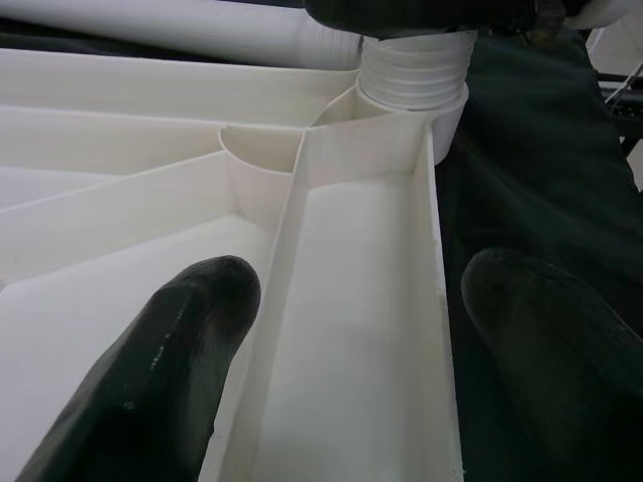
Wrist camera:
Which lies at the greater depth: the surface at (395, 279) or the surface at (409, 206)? The surface at (409, 206)
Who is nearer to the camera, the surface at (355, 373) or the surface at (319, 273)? The surface at (355, 373)
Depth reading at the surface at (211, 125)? About 21.3 cm
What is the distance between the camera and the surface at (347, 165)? About 19.5 cm
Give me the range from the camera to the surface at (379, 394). About 13.7 cm
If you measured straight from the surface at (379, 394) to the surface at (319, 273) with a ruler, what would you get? About 5.3 cm
